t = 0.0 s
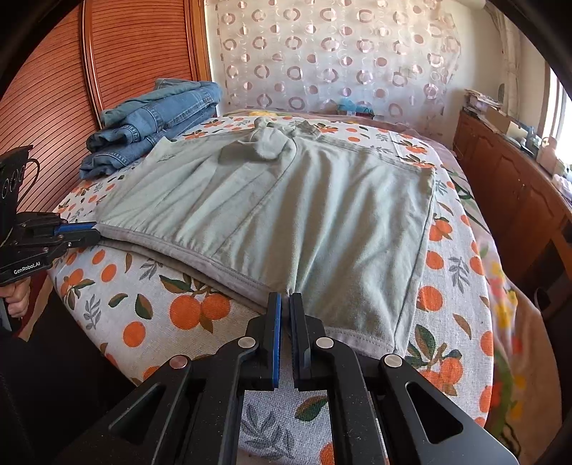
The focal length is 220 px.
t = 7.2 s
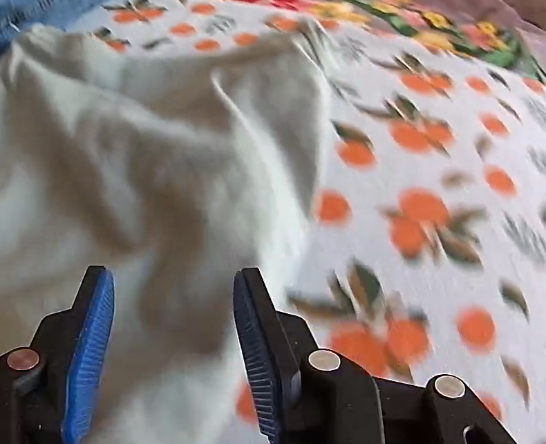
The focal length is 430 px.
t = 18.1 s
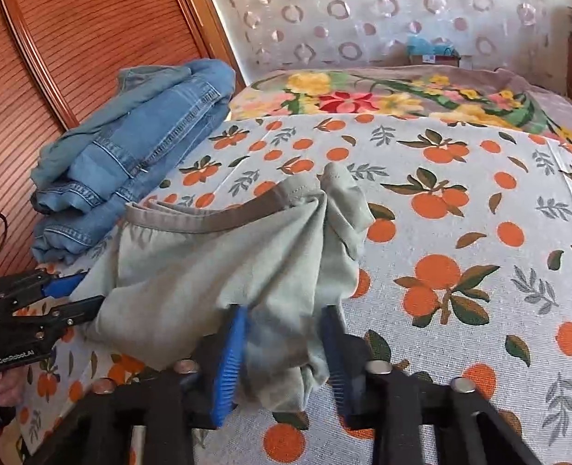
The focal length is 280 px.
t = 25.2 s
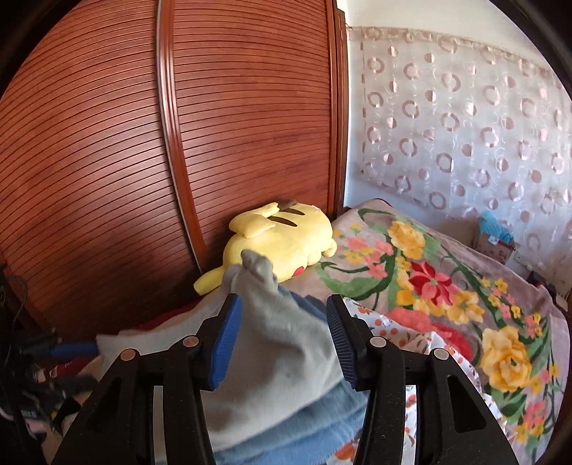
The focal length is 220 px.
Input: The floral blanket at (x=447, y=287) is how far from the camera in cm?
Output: The depth is 66.6 cm.
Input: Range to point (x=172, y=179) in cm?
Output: It's roughly 65.1 cm from the lens.
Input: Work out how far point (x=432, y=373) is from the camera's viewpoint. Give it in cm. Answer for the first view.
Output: Depth: 10.1 cm.
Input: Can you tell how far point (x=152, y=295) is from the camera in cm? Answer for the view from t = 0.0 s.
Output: Somewhere near 14.4 cm.
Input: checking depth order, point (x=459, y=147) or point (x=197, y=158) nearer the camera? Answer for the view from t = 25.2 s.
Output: Point (x=197, y=158), it seems.
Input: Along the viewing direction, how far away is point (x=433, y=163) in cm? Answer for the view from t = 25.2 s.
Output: Point (x=433, y=163) sits about 136.2 cm away.
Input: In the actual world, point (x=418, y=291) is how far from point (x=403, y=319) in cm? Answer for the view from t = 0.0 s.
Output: Close to 2.9 cm.
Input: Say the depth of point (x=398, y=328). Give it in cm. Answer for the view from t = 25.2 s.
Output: Close to 49.6 cm.
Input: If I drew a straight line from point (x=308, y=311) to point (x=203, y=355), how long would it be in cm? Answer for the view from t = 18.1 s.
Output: My estimate is 5.5 cm.
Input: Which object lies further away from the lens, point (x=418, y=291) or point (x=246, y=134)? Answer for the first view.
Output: Point (x=246, y=134) is more distant.
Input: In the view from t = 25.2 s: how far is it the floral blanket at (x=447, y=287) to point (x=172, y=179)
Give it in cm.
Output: About 106.0 cm apart.
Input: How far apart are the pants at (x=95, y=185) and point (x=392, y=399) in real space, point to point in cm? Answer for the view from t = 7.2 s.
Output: Approximately 14.3 cm.
